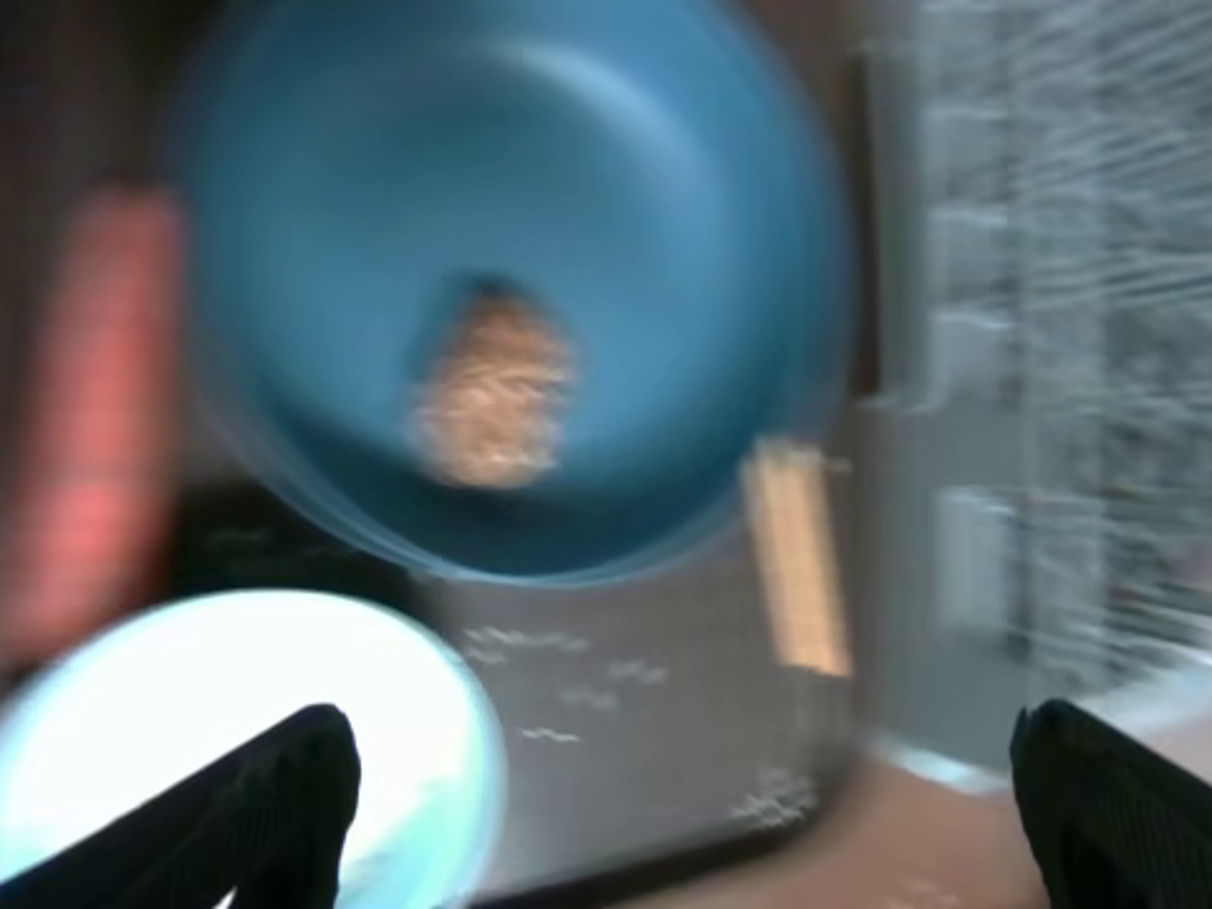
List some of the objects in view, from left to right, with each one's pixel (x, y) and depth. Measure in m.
1. red object: [89, 516], 0.215 m
2. brown food piece: [488, 412], 0.262 m
3. blue bowl: [647, 172], 0.304 m
4. wooden stick: [784, 483], 0.338 m

